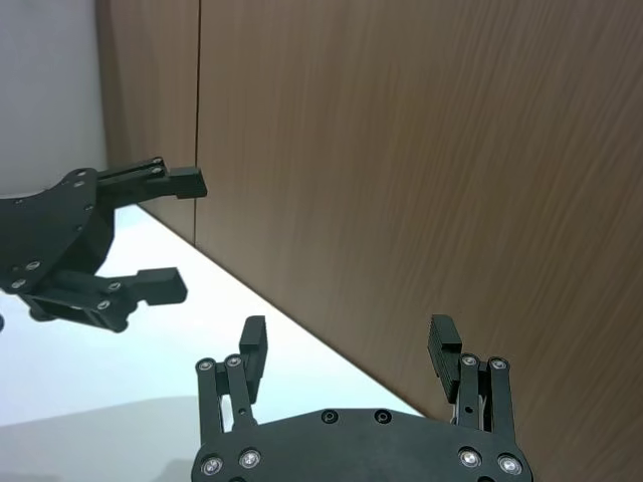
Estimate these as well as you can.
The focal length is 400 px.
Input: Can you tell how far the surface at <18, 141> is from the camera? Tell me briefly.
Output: About 74 cm.
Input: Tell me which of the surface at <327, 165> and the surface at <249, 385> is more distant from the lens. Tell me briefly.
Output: The surface at <327, 165>.
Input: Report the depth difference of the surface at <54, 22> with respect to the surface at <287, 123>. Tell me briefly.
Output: 21 cm more distance.
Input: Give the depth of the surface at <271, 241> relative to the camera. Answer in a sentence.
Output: It's 56 cm away.
